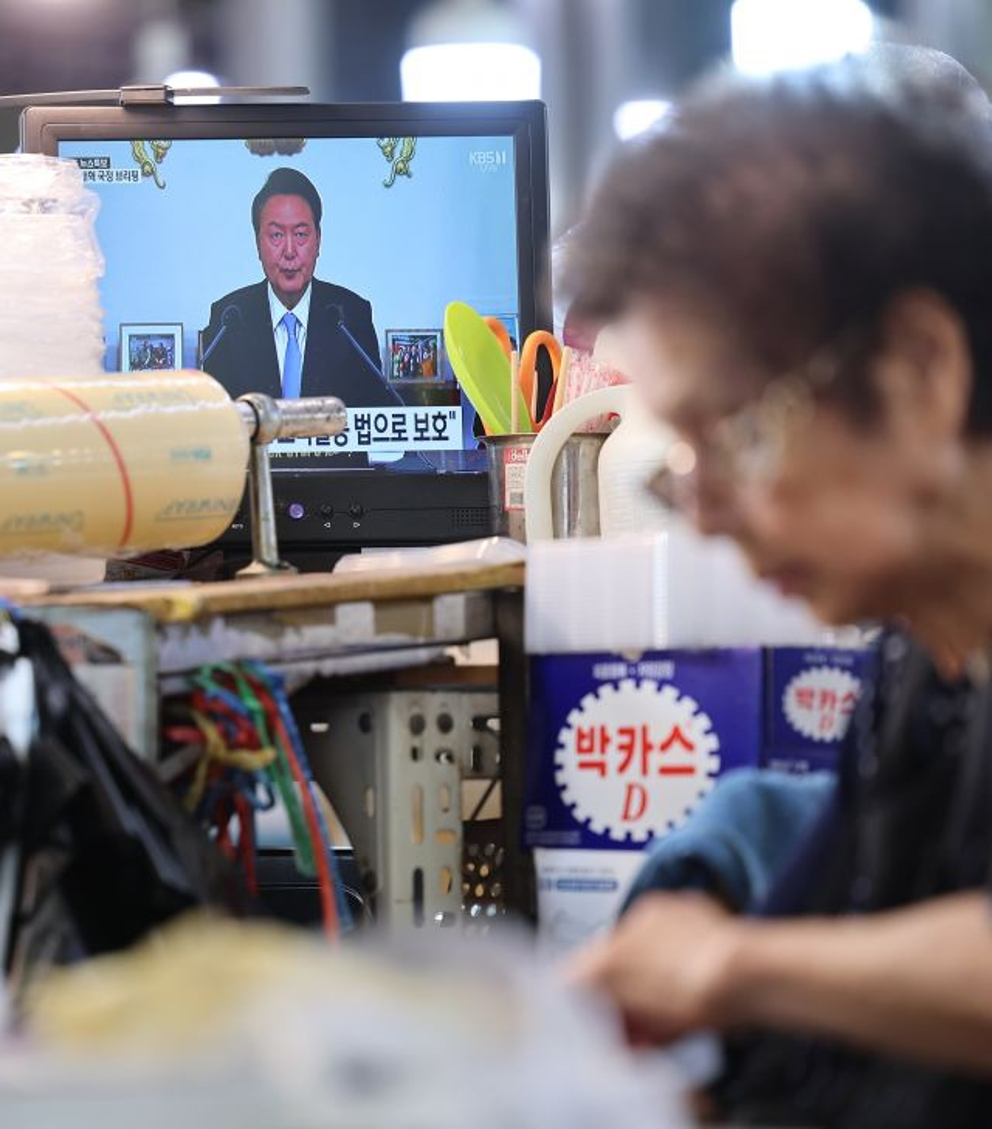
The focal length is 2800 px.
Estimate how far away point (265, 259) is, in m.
2.849
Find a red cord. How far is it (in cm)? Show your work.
Location: (307, 811)
Edge pixels: (251, 678), (335, 939)
Size in the image = sqrt((335 - 251)^2 + (939 - 678)^2) = 274 px
Real size ≈ 18.0 cm
Depth = focal length * real size / size in the image = 2800 * 18.0 / 274 = 183.9 cm
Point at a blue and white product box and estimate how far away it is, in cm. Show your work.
Location: (633, 742)
Edge pixels: (524, 804), (760, 673)
Size in the image = sqrt((760 - 524)^2 + (804 - 673)^2) = 270 px
Real size ≈ 19.5 cm
Depth = focal length * real size / size in the image = 2800 * 19.5 / 270 = 202.2 cm
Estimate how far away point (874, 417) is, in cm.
135.1
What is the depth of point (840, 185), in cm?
134.1
